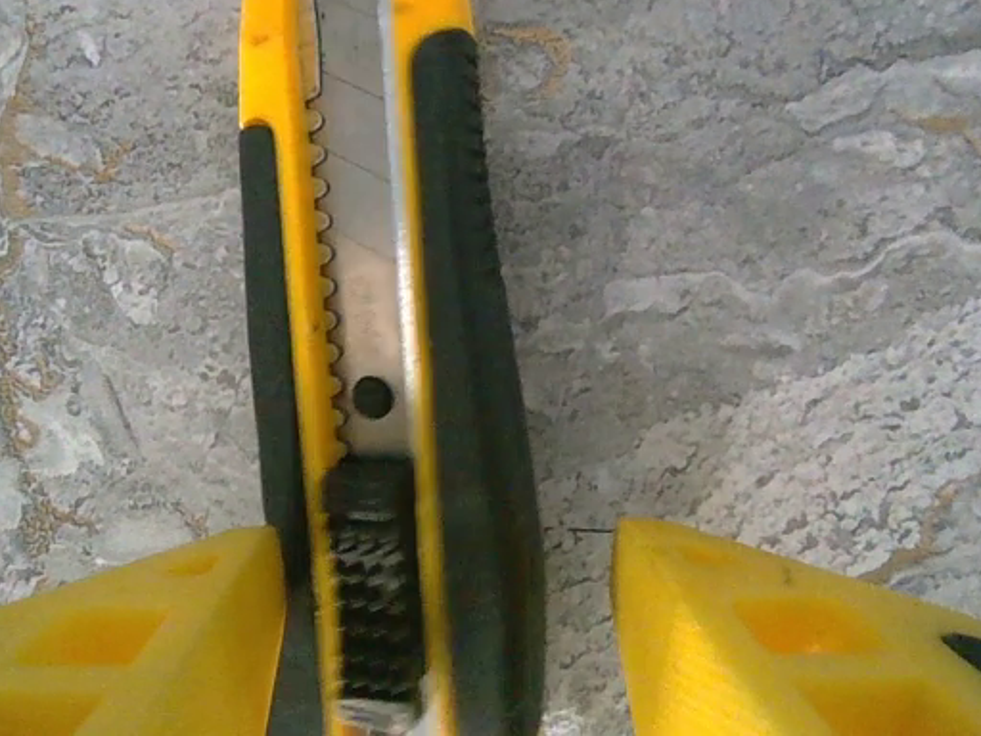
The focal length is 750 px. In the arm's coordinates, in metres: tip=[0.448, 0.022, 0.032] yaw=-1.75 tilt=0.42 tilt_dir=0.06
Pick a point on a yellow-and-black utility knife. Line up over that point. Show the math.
Yellow-and-black utility knife: pixel (387, 395)
Where the gripper would land: (447, 560)
Error right in the image ~ -0.007 m
Error up in the image ~ 0.021 m
Image right, in the arm's axes = (cos(yaw), sin(yaw)) = (cos(-1.75), sin(-1.75)) = (-0.178, -0.984)
Image up, in the arm's axes = (-sin(yaw), cos(yaw)) = (0.984, -0.178)
Move = error right * image right + error up * image up = -0.007 * (-0.178, -0.984) + 0.021 * (0.984, -0.178) = (0.022, 0.003) m
Target = tip + move = (0.448, 0.022) + (0.022, 0.003) = (0.470, 0.025) m
Distance to move = sqrt(0.022**2 + 0.003**2) = 0.022 m
Lined up before the move (within 0.02 m)? 0.022 >= 0.02, so no
